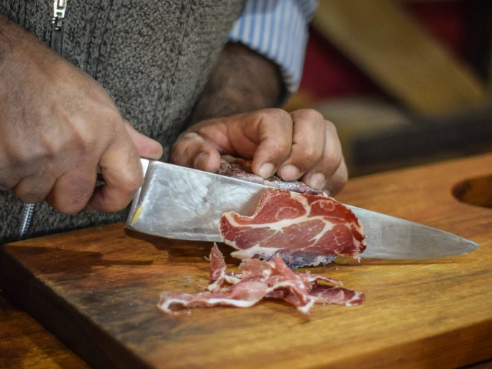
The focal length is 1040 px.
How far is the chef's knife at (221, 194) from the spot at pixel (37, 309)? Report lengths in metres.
0.125
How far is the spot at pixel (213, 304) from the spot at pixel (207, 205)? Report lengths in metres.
0.079
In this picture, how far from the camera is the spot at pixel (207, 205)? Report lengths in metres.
0.617
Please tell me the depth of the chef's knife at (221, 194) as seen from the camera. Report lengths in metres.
0.616
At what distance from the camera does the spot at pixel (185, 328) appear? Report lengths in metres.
0.538
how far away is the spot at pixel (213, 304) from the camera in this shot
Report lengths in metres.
0.559
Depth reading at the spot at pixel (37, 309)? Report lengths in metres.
0.582
